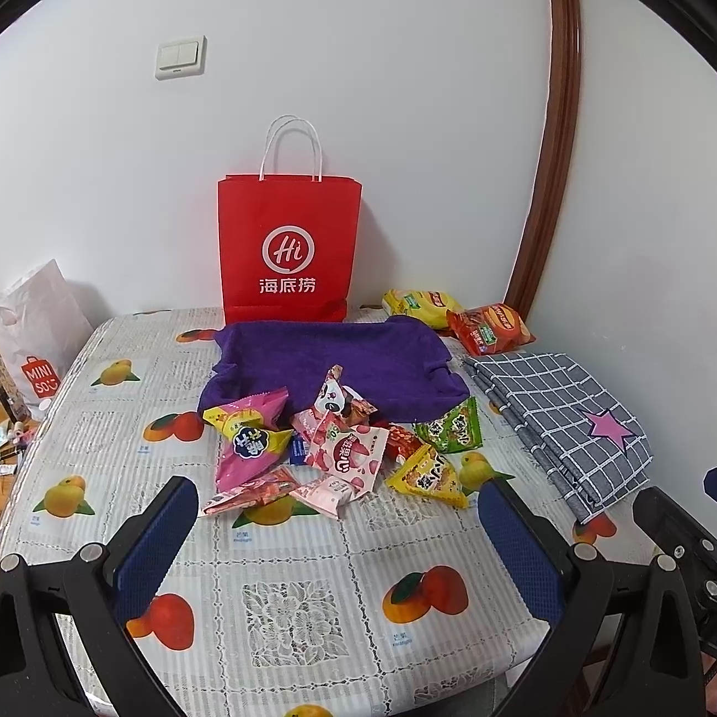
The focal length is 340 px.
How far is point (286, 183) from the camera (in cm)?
44.5
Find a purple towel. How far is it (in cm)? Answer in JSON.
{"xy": [392, 362], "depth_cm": 55.0}
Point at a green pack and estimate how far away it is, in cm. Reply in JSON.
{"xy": [456, 432], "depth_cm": 38.5}
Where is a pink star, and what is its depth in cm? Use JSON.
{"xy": [606, 427], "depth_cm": 41.8}
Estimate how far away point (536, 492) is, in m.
0.349
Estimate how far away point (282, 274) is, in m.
0.542
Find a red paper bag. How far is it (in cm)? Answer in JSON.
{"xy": [288, 230], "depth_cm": 49.2}
